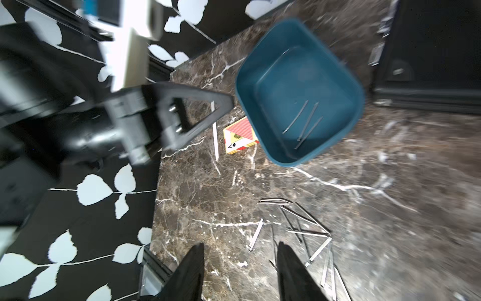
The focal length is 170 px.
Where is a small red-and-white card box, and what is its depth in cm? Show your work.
Position in the image: (241, 139)
Edges: (231, 123), (243, 149)
Apparent size = √((243 - 231)² + (149 - 123)²) = 29 px
Physical size ≈ 7.1 cm
Depth = focal length · physical size / apparent size = 170 · 7.1 / 29 = 41.6 cm
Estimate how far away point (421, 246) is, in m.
0.22
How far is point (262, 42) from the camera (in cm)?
34.1
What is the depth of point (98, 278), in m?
0.61
